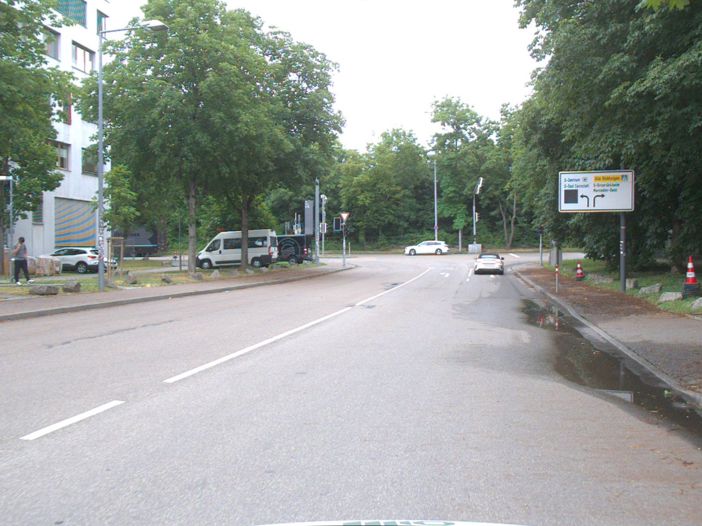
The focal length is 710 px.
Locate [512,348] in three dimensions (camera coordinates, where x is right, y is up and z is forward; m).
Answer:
(2.72, -1.37, 11.92)

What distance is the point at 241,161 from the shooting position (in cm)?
3665

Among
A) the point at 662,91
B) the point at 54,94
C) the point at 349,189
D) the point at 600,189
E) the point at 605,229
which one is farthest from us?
the point at 349,189

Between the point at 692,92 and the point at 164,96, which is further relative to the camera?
the point at 164,96

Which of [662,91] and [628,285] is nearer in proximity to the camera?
[662,91]

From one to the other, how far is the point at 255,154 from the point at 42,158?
1233 cm

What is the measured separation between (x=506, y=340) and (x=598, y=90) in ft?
29.5

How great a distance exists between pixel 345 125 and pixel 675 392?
3472 cm

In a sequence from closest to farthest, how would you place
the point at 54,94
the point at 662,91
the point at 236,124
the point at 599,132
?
1. the point at 662,91
2. the point at 54,94
3. the point at 599,132
4. the point at 236,124

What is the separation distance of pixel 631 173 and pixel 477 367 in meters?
15.9

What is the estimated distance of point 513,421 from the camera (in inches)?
265

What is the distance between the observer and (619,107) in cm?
1783

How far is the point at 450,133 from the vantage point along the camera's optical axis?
79.6 metres

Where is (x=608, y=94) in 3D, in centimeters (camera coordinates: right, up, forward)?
(695, 433, 1899)

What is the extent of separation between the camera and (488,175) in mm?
79495

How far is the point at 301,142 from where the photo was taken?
41149 mm

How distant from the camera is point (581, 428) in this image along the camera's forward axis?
659 cm

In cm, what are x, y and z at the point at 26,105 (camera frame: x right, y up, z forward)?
(-912, 421, 2000)

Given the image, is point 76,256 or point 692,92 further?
point 76,256

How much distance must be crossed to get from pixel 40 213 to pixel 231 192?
15.0 m

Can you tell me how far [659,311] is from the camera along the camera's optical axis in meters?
17.2

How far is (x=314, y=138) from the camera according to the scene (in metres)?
41.7

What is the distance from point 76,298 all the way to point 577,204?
1615cm
